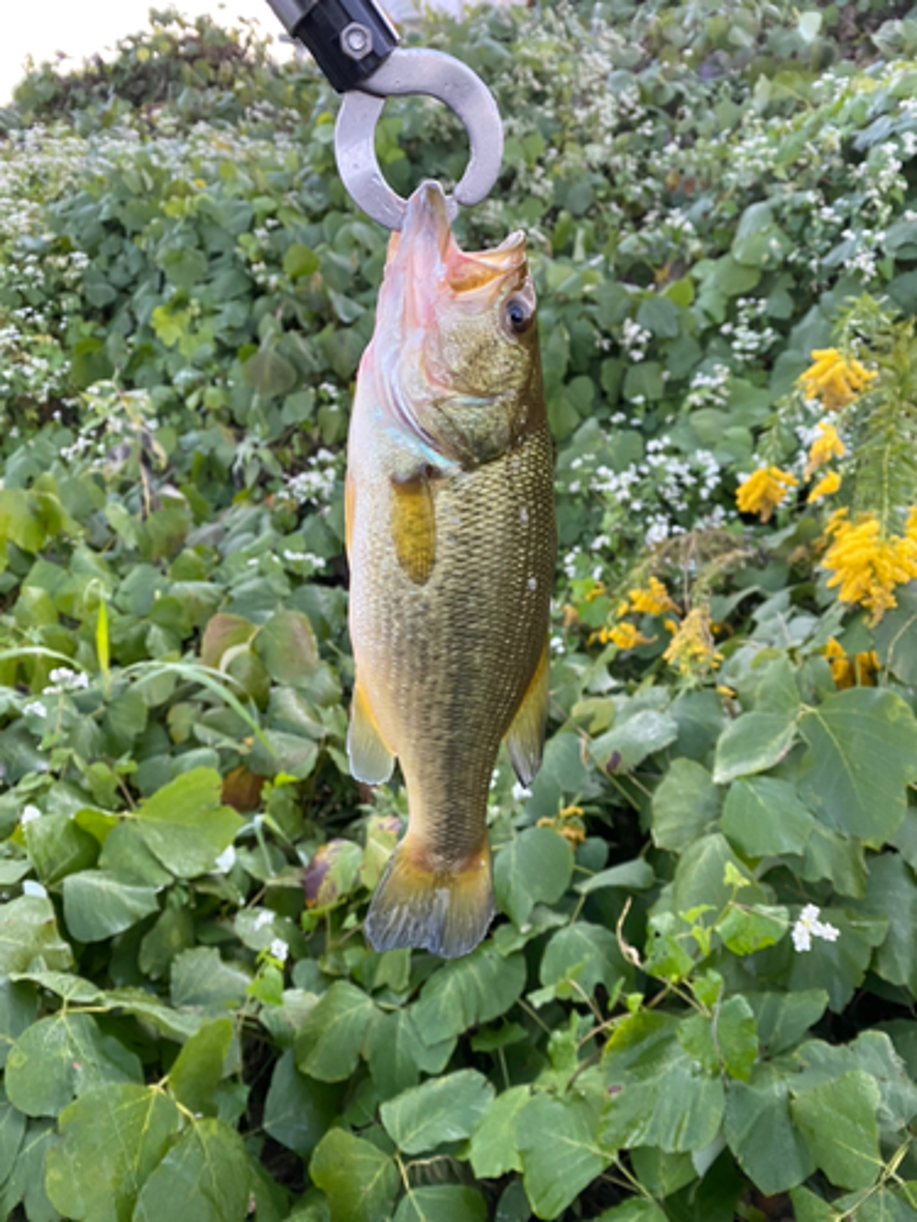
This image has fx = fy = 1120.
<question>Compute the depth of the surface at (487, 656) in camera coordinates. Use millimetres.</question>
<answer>Its depth is about 432 millimetres.</answer>
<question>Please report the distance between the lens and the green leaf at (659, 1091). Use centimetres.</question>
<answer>64 centimetres from the camera.</answer>
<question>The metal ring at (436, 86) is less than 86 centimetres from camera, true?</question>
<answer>yes</answer>
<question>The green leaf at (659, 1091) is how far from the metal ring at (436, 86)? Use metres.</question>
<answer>Somewhere around 0.53 metres.</answer>
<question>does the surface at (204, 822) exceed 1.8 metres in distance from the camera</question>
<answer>no</answer>
